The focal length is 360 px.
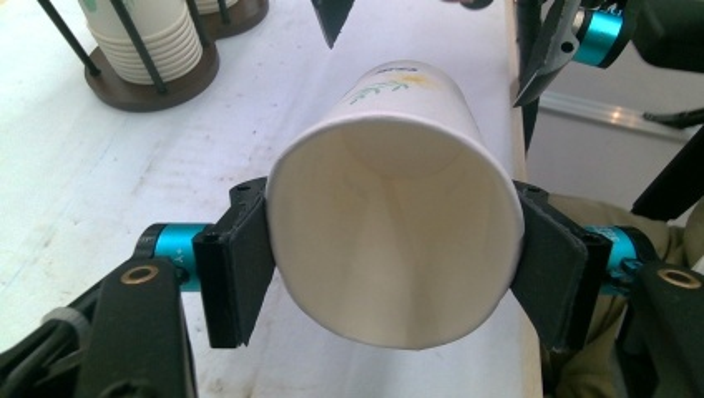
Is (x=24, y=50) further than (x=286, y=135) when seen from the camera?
Yes

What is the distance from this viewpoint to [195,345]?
198 millimetres

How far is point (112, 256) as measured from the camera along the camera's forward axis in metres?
0.224

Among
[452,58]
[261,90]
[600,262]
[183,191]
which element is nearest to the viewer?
[600,262]

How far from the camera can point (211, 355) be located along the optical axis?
0.196m

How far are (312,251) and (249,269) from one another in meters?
0.024

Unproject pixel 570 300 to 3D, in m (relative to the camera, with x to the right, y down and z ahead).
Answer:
(0.042, 0.020, 0.069)

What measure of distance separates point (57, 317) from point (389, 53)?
32.5cm

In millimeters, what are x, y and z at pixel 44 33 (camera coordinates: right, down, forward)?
(-290, -156, 337)

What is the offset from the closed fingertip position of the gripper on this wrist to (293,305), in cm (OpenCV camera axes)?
(-4.4, 5.5, 9.7)

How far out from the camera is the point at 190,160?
0.265m

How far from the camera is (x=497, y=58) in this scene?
0.336 m

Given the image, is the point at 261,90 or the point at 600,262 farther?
the point at 261,90

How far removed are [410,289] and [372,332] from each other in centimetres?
1.7

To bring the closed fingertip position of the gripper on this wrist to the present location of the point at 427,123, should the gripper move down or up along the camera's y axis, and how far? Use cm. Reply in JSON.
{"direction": "up", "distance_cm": 2.2}

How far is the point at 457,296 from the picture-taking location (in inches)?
3.80

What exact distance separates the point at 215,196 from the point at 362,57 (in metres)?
0.185

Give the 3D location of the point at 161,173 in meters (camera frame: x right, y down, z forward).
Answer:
(-0.137, -0.019, 0.258)

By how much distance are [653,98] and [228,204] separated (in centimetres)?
132.6

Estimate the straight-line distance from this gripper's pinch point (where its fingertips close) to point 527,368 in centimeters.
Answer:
14.7

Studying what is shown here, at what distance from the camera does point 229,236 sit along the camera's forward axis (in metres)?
0.074

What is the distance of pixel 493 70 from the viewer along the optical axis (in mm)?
327

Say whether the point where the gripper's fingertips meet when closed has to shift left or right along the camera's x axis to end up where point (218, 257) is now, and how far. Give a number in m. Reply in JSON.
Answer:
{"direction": "left", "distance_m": 0.037}

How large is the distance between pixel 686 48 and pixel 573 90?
3.104 ft

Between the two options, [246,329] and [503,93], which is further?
[503,93]

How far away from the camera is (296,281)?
3.83 inches

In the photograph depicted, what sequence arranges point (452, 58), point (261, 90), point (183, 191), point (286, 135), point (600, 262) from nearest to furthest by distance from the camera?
point (600, 262)
point (183, 191)
point (286, 135)
point (261, 90)
point (452, 58)
